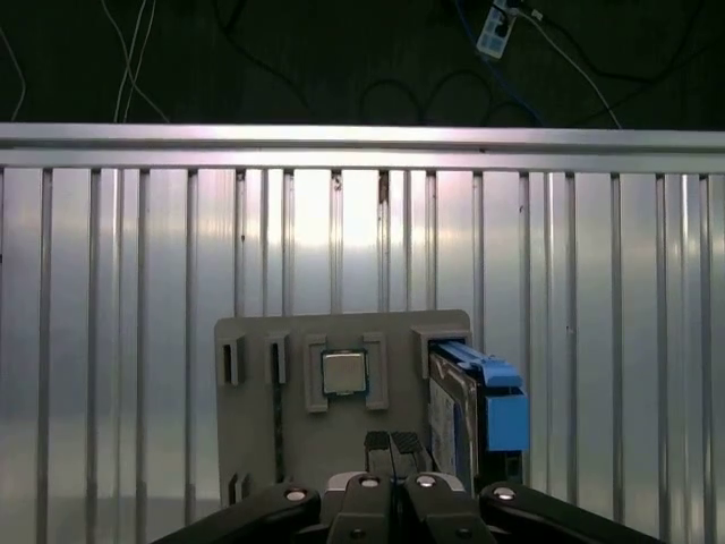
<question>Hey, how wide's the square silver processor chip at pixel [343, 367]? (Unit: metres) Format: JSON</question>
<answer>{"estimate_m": 0.035}</answer>
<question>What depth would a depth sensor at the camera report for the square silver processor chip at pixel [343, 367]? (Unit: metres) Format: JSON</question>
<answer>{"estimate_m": 0.351}</answer>
